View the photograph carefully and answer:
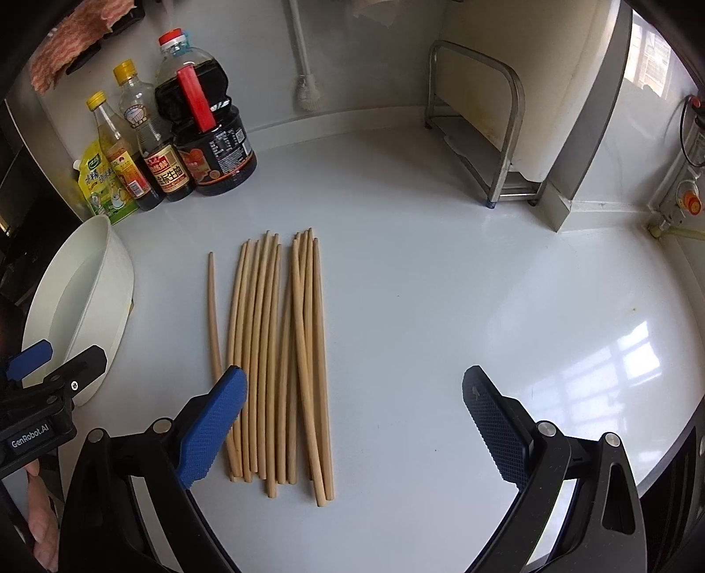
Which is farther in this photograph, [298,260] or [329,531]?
[298,260]

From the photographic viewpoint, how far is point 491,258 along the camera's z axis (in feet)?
0.814

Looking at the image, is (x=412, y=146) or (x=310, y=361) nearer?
(x=310, y=361)

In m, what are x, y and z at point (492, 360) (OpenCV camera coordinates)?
(0.116, 0.050, 0.201)

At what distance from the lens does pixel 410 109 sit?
35.8cm

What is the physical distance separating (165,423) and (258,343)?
161 millimetres

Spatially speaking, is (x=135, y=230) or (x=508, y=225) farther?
(x=135, y=230)

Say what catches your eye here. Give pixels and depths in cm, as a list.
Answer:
- white counter (441, 273): 24.5 cm

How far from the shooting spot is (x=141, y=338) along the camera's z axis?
0.788ft

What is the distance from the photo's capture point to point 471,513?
0.144 metres

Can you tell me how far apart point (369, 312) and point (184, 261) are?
0.236 m

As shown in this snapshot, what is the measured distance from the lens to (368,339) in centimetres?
22.1

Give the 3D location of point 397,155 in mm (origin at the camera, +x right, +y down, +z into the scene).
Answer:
(61, -206, 343)

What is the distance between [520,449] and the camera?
2.34 inches

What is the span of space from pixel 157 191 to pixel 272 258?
0.991 feet

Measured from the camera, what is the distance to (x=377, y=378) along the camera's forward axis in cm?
20.5

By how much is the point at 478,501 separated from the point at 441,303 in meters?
0.173

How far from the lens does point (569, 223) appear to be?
0.243 metres
